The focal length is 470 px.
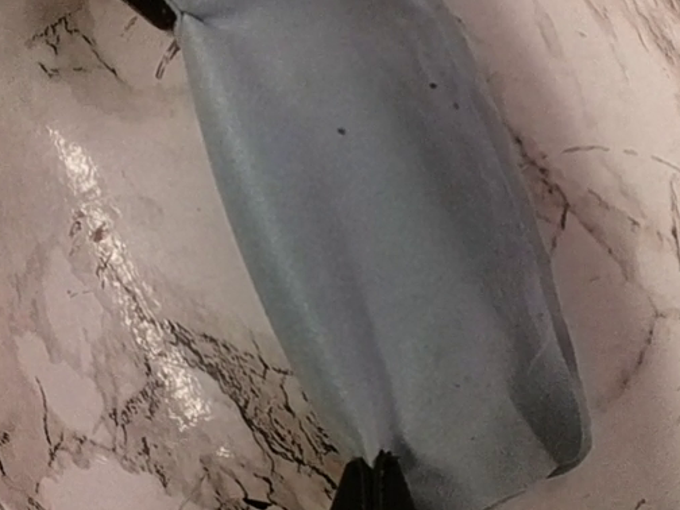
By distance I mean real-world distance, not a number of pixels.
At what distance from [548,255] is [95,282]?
0.339 ft

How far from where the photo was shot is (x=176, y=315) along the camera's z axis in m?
0.095

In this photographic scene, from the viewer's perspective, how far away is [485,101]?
3.94 inches

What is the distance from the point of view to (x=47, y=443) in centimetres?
9.1

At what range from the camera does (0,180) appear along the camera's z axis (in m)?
0.092

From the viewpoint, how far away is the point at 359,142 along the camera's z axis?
95 millimetres

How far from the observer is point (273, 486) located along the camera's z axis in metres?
0.095

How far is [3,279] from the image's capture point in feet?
0.301

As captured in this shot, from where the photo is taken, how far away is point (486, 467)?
0.097m

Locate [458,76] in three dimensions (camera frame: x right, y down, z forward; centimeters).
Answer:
(2.7, -4.1, 9.9)

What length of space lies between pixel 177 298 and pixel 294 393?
0.105ft

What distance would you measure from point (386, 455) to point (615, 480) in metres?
0.069

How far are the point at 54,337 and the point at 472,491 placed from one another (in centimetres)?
10.3

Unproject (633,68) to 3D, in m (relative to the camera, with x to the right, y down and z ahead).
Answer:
(0.082, -0.053, 0.106)

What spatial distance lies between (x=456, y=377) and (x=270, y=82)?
7.4cm

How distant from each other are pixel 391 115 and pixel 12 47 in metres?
0.100

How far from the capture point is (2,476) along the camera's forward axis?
3.52 inches

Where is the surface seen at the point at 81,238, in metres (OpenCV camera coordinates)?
(-0.058, -0.004, 0.094)
